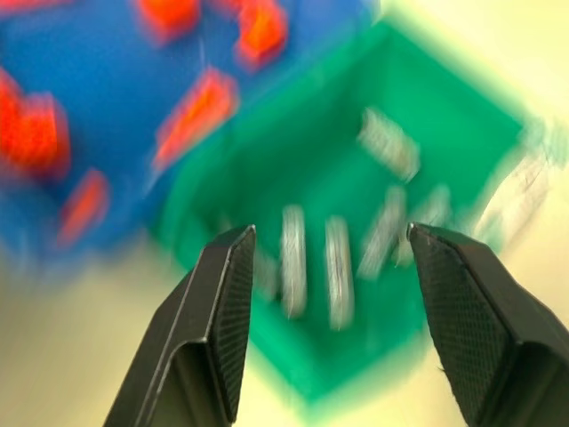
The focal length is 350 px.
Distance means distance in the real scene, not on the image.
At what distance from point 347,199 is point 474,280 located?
0.152m

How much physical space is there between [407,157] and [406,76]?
49 millimetres

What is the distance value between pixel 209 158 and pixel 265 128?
0.116 ft

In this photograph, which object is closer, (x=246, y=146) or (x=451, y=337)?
(x=451, y=337)

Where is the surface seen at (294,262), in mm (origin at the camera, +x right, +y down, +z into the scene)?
(8, 28, 197)

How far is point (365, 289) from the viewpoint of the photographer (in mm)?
199

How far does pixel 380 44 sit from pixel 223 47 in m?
0.109

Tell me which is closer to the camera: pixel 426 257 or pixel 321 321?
pixel 426 257

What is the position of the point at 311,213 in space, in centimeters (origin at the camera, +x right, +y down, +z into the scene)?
(1.9, 0.0, 21.1)

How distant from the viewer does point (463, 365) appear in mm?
70

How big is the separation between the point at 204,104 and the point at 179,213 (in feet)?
0.293

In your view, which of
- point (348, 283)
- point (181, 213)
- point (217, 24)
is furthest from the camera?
point (217, 24)

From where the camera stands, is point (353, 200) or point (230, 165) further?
point (353, 200)

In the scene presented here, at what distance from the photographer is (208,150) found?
155mm

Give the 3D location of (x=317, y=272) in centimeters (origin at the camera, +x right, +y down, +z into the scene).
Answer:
(2.1, 3.3, 19.8)

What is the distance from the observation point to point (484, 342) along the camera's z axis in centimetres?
6.3

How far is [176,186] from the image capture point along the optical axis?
0.502 ft

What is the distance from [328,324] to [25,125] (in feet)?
0.673

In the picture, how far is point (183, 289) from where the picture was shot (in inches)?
2.66

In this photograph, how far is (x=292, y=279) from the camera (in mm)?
193

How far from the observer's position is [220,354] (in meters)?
0.062

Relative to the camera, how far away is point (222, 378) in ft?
0.206

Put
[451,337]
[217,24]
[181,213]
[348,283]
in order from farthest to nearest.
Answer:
[217,24]
[348,283]
[181,213]
[451,337]
